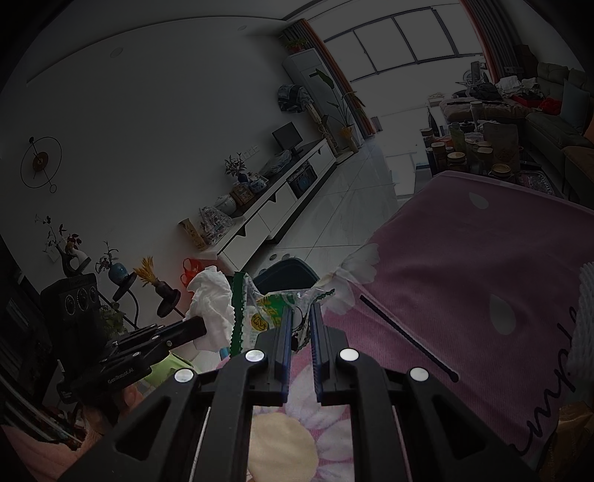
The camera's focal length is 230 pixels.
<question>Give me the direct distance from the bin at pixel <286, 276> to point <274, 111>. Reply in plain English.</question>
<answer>About 9.0 feet.</answer>
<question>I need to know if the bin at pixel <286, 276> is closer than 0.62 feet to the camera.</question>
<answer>No</answer>
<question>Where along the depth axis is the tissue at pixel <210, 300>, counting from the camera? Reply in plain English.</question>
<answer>I'd say 0.6 feet.</answer>
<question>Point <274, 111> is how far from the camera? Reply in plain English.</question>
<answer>7.9 feet, roughly.</answer>
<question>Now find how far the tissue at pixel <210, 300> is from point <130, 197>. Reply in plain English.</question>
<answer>About 5.7 feet.</answer>
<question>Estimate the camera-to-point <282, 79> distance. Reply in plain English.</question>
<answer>The camera is 8.2 feet from point <282, 79>.</answer>
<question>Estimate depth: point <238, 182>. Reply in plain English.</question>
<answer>6.6 feet from the camera.</answer>
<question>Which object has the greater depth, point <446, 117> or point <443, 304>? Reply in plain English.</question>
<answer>It would be point <446, 117>.</answer>
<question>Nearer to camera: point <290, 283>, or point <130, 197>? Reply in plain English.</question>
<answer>The closer one is point <290, 283>.</answer>
